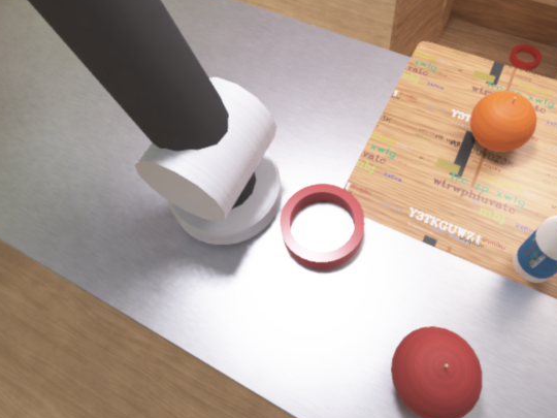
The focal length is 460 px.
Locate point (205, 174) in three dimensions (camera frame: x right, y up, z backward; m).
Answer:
(-0.068, 0.033, -0.434)

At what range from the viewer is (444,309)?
498 mm

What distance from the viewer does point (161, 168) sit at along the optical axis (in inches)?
17.21

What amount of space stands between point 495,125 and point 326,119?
22.0 cm

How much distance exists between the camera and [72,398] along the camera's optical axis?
1292 mm

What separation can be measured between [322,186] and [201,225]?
0.492ft

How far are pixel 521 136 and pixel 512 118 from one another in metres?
0.026

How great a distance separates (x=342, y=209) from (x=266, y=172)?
0.104 meters

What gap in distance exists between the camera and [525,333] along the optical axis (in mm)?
478

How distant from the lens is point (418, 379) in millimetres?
407

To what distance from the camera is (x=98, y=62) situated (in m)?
0.350

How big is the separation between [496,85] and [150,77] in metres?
0.492

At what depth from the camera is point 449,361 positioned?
40.4 cm

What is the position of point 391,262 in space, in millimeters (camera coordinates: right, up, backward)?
(131, -61, -527)

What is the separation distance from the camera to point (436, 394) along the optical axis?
1.310 ft

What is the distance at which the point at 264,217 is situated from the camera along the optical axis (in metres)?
0.538

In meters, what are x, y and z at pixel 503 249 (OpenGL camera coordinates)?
(0.261, -0.046, -0.518)
